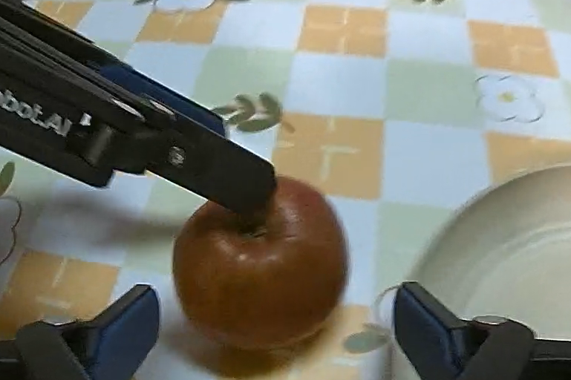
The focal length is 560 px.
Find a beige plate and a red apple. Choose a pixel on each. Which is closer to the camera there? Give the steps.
Beige plate: at (567, 249), depth ≈ 21.6 cm
Red apple: at (262, 282), depth ≈ 17.2 cm
Compare the depths: 17.2 < 21.6
Closer to the camera: red apple
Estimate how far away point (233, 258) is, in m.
0.174
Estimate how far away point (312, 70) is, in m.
0.321
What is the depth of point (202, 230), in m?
0.182
